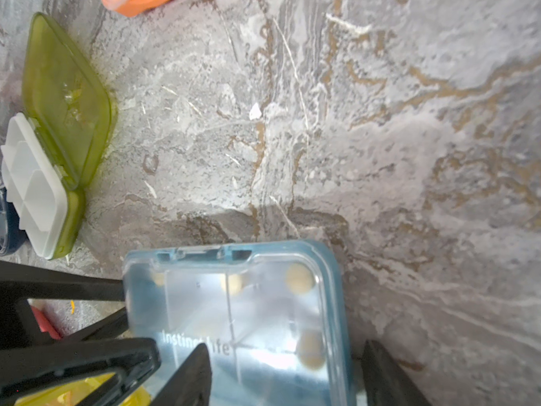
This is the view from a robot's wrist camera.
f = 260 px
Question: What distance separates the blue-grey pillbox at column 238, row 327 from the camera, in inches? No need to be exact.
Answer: 4 in

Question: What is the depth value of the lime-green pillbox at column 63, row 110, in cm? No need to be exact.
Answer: 20 cm

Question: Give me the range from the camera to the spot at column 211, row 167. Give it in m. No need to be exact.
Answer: 0.13 m

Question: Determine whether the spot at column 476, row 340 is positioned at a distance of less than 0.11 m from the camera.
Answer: Yes

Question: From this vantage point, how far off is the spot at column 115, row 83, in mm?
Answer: 167 mm

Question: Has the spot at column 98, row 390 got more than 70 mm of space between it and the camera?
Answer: Yes

